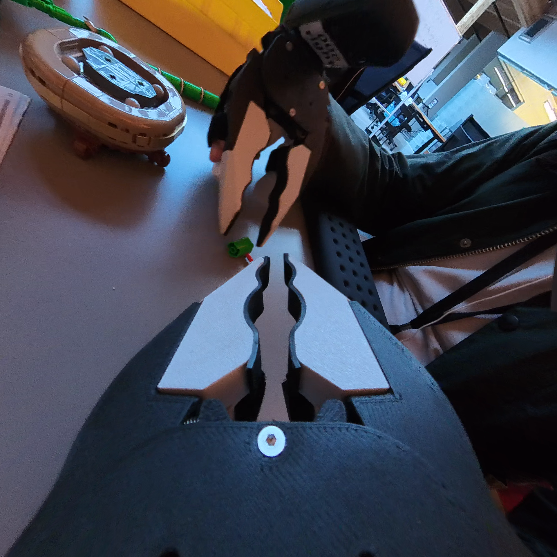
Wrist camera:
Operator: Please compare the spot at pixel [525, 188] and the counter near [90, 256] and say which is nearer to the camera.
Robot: Closer: the counter near [90, 256]
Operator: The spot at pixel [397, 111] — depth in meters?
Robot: Maybe 3.816 meters.
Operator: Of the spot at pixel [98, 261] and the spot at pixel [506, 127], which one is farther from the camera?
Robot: The spot at pixel [506, 127] lies farther out.
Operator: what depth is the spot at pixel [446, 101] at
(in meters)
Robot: Maybe 4.822 meters.
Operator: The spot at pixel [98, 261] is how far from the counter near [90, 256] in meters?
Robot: Estimated: 0.006 meters.
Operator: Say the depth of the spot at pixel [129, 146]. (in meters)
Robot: Roughly 0.177 meters from the viewpoint.
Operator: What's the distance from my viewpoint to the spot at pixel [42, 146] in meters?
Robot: Around 0.173 meters.
